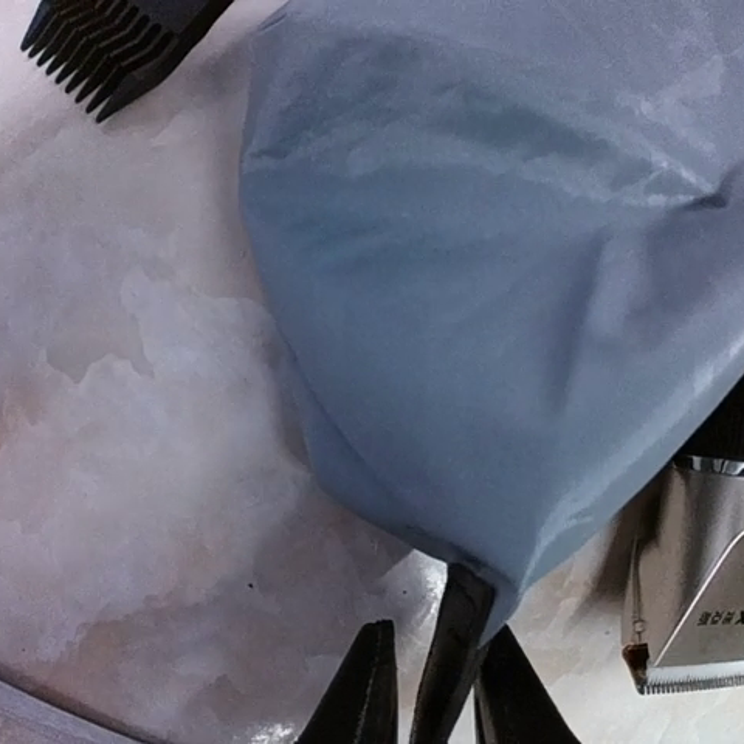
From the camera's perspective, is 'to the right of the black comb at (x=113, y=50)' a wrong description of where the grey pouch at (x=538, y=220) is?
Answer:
no
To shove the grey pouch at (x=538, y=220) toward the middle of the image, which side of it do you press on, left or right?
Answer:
right
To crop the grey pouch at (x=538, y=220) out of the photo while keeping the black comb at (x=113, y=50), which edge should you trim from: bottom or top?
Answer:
bottom
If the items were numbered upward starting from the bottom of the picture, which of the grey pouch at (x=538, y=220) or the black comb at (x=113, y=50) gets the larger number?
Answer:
the black comb
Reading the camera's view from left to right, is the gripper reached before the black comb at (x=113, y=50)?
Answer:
no
